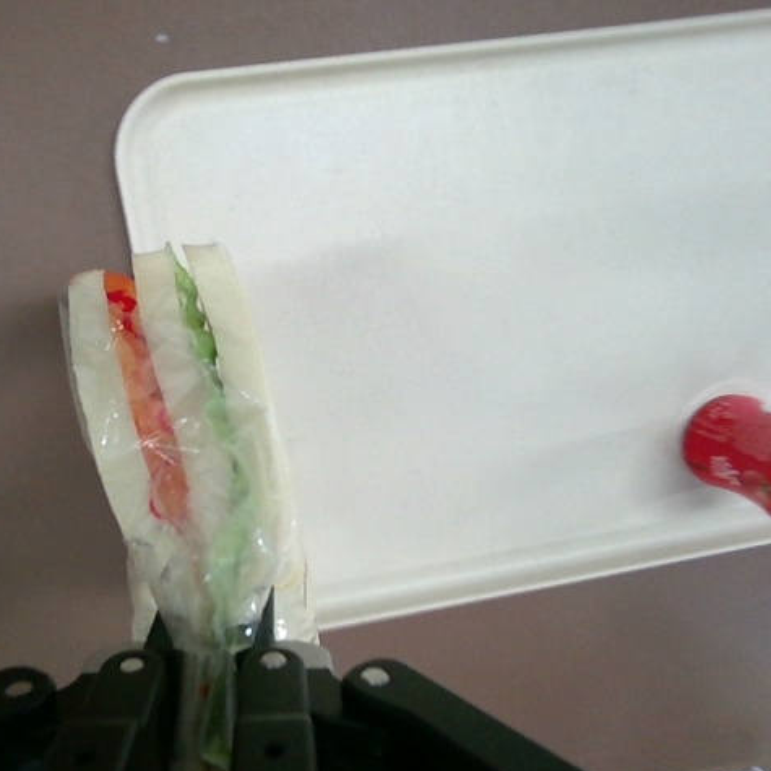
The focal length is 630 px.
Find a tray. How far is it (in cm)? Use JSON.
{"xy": [513, 275], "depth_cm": 30.2}
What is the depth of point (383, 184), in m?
0.283
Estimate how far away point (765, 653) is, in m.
0.385
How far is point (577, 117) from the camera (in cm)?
28.7
